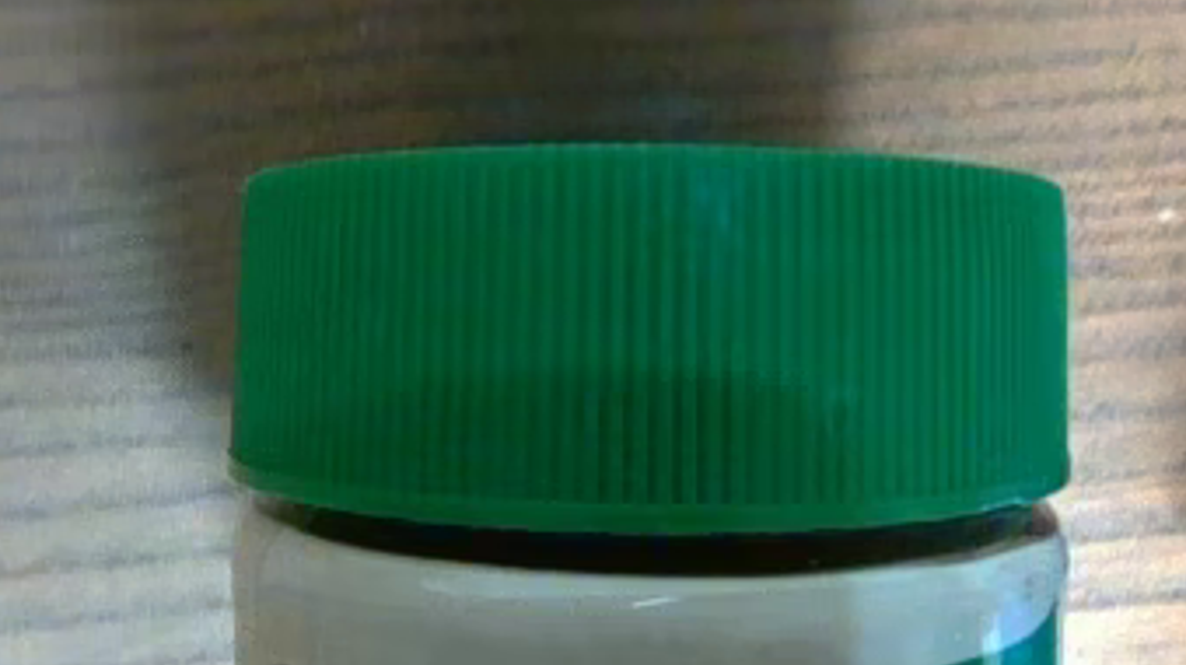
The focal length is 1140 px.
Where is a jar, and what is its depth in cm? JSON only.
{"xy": [652, 442], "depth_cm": 6.5}
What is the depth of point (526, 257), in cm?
6.6
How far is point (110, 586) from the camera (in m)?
0.133
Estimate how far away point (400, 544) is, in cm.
7.0
